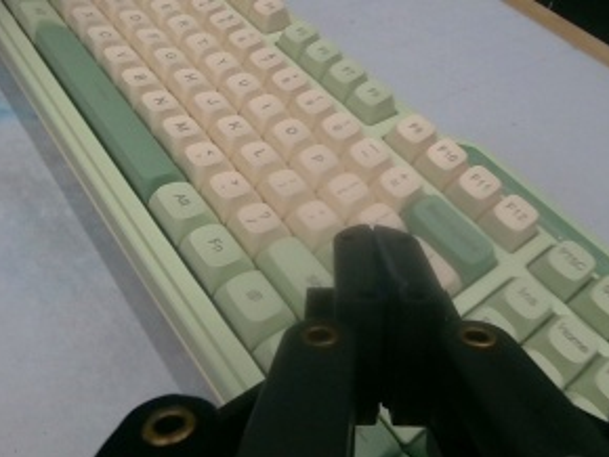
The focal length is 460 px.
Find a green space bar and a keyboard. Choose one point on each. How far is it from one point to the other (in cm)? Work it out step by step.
Green space bar: at (148, 168), depth ≈ 16.9 cm
Keyboard: at (242, 143), depth ≈ 18.7 cm
Difference in the image plane ≈ 3.4 cm
Depth difference = 18.7 − 16.9 = 1.8 cm
Total distance = √(difference in the image plane² + depth difference²) = √(3.4² + 1.8²) = 3.8 cm
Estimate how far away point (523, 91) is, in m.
0.318
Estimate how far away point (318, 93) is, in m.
0.207
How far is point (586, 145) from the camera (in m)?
0.290
